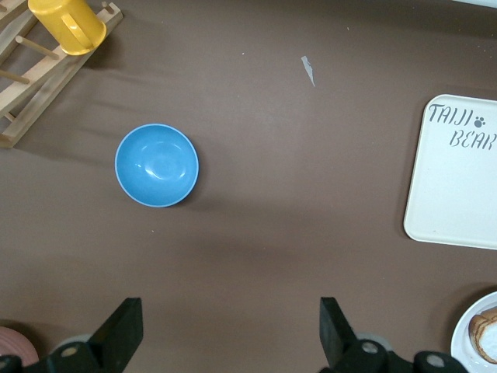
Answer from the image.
Question: Find the true width of the blue bowl.
[A] 11.5 in [B] 5.4 in
Answer: B

Question: Distance of the blue bowl from the lens?
[A] 20.7 in [B] 39.5 in [C] 75.5 in [D] 10.8 in
Answer: A

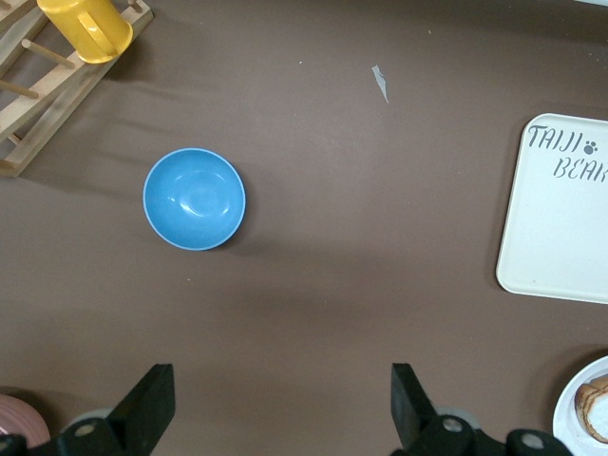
Question: Distance of the blue bowl from the lens?
[A] 40.3 in [B] 20.7 in
Answer: B

